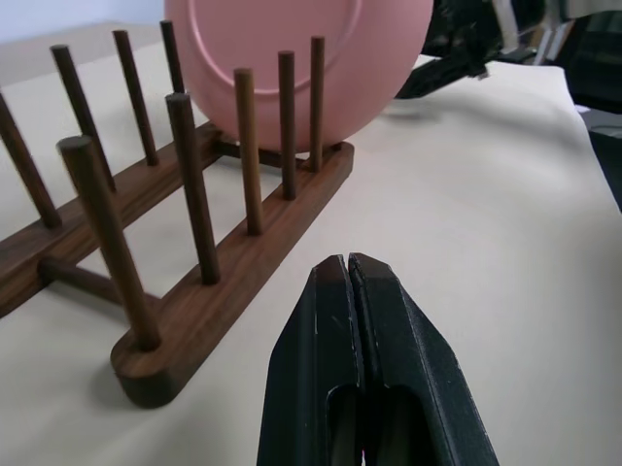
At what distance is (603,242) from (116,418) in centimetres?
26.2

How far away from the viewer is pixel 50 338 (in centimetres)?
15.9

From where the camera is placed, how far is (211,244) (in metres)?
0.151

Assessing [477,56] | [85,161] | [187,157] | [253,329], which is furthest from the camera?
[477,56]

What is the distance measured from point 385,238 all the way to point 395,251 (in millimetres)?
13

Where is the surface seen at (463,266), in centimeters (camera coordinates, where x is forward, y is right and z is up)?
(20.0, 8.0, -1.7)

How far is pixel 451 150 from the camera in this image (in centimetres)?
31.3

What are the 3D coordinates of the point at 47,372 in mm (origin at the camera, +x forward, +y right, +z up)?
(146, -101, -53)

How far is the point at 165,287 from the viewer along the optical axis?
18.5 cm

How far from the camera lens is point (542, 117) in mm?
381

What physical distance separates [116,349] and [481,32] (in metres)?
0.352

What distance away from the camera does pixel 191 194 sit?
0.442 feet

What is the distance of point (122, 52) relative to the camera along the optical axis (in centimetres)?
20.7

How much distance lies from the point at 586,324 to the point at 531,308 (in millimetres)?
23

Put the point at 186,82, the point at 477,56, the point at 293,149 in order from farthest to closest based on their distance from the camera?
the point at 477,56
the point at 186,82
the point at 293,149

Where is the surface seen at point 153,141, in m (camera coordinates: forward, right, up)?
(0.239, -0.098, 0.058)

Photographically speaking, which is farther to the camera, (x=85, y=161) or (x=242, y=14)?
(x=242, y=14)

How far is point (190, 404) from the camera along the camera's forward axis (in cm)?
13.7

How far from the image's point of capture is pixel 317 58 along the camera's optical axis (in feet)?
0.673

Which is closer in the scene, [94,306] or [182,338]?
[182,338]

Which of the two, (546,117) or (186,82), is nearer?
(186,82)

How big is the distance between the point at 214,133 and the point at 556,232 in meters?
0.239

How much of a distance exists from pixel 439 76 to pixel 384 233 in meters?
0.209
